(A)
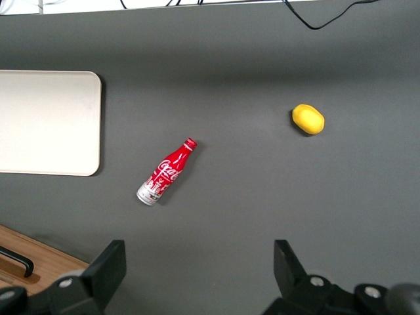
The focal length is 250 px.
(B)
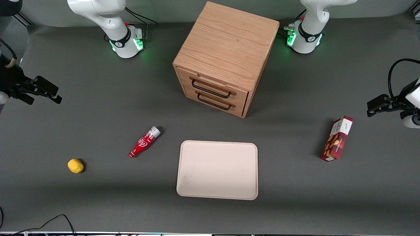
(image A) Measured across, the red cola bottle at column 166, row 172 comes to 0.05 m.
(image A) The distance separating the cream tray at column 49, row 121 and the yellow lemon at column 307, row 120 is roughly 0.66 m.
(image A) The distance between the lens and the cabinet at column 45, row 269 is 0.59 m.
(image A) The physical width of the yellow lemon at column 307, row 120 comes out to 0.06 m.
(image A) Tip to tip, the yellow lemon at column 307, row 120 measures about 0.08 m.
